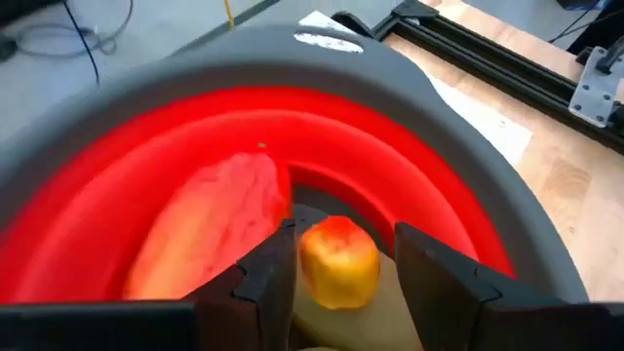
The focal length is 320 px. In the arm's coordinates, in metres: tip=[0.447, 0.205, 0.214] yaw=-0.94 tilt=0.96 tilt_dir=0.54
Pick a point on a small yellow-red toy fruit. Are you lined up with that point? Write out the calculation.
Small yellow-red toy fruit: at (338, 262)
Spot straight below the gripper: (337, 246)
Offset right in the picture ≈ -0.001 m
Offset up in the picture ≈ -0.006 m
Picture right, in the arm's axes = (cos(yaw), sin(yaw)) = (cos(-0.94), sin(-0.94)) = (0.590, -0.808)
Picture up, in the arm's axes = (-sin(yaw), cos(yaw)) = (0.808, 0.590)
Move = offset right × picture right + offset up × picture up = -0.001 × (0.590, -0.808) + (-0.006) × (0.808, 0.590) = (-0.005, -0.003) m
Goal = tip + move = (0.447, 0.205) + (-0.005, -0.003) = (0.442, 0.202) m
Length of the move = √((-0.005)² + (-0.003)²) = 0.006 m
Lined up (within 0.02 m)? 0.006 < 0.02, so yes
